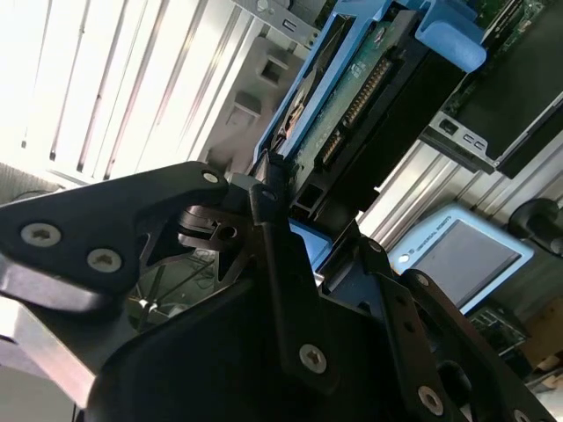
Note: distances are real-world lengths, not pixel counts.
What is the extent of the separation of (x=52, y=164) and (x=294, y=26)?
0.437 metres

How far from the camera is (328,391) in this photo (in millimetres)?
62

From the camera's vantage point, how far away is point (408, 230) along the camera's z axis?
0.600 meters

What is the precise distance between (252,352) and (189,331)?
0.043 feet

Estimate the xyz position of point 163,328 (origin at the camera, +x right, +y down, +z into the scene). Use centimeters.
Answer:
(-2.2, 2.2, 6.5)

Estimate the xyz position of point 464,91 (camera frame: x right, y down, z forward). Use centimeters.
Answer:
(24.9, -15.9, 46.6)

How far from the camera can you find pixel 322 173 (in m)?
0.126

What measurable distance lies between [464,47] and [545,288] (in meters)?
2.333

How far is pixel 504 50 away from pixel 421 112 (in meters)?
0.442

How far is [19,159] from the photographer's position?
0.517m

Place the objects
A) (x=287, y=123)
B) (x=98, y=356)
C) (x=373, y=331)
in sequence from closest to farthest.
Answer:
1. (x=98, y=356)
2. (x=373, y=331)
3. (x=287, y=123)

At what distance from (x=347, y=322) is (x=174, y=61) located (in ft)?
1.490

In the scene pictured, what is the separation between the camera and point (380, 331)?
86 mm

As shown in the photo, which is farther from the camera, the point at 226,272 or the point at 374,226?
the point at 374,226

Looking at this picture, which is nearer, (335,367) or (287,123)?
(335,367)

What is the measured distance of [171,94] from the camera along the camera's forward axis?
18.75 inches

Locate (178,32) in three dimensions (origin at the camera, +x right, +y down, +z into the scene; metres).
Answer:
(-0.128, -0.222, 0.435)

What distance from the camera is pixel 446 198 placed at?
58.1cm

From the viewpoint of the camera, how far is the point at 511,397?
0.083 meters

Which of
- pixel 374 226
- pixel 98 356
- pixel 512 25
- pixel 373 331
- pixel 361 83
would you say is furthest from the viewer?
pixel 374 226

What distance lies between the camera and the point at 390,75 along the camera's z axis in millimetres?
109

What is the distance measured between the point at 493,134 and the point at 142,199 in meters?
0.413
